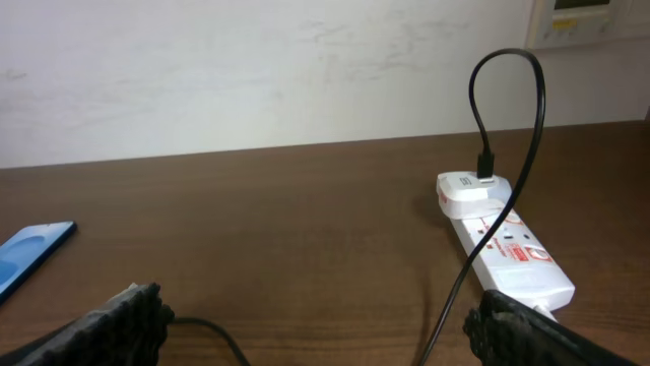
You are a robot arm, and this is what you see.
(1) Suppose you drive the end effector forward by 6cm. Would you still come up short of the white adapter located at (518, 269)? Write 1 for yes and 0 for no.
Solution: 1
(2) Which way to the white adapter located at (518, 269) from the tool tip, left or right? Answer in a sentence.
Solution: To line up with the white adapter located at (518, 269), the gripper must shift right.
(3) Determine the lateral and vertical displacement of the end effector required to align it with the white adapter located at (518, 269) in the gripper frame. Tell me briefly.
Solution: Move 16.8cm to the right and 11.4cm down.
